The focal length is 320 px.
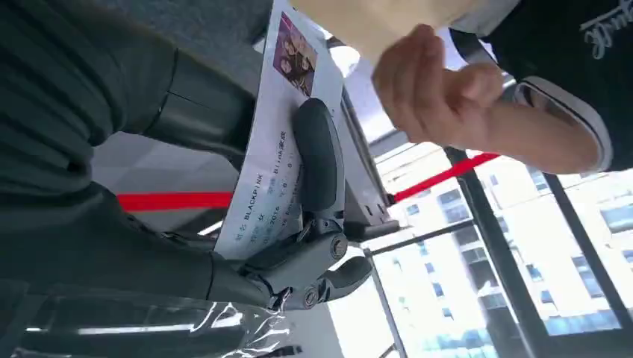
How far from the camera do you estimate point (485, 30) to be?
31.18 inches

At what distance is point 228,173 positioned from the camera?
2.829m

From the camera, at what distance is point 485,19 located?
750mm

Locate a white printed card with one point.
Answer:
(278, 153)
